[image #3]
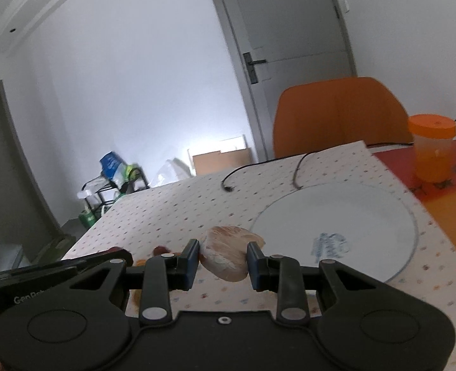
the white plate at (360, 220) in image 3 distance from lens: 29 centimeters
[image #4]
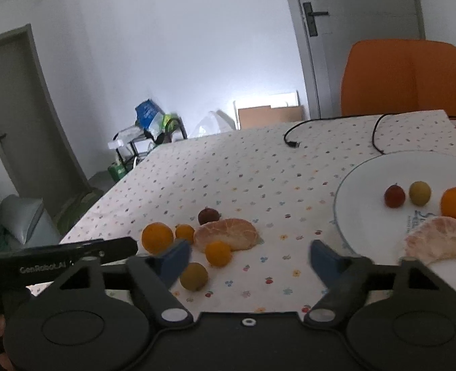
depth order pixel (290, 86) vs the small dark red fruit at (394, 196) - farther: Pixel (290, 86)
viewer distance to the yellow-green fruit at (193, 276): 23 centimeters
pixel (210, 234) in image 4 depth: 27 centimeters
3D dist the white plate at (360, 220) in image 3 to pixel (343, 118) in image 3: 53 centimeters
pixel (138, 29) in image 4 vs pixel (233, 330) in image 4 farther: Pixel (138, 29) in image 4
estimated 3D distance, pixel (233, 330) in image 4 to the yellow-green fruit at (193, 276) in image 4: 18 centimeters
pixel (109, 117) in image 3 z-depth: 185 centimeters
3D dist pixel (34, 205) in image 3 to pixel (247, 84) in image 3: 255 centimeters
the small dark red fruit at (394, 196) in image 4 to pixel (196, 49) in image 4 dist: 177 centimeters
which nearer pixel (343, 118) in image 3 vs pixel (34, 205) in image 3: Pixel (343, 118) in image 3
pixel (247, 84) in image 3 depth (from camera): 160 centimeters
